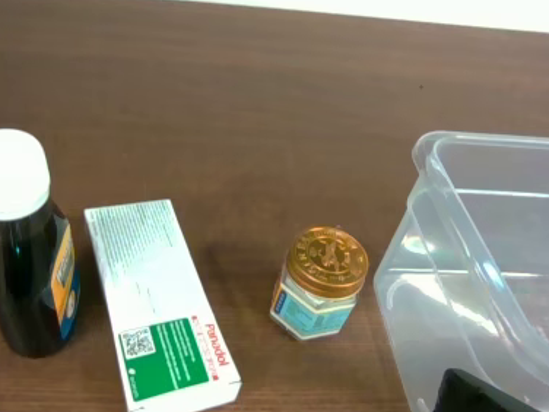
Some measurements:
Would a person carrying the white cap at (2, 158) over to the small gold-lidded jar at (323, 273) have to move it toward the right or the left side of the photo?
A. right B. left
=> A
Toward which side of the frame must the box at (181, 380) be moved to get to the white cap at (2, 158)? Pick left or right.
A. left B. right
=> A
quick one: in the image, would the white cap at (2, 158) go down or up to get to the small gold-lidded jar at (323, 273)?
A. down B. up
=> A
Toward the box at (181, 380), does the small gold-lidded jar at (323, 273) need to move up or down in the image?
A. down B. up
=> A
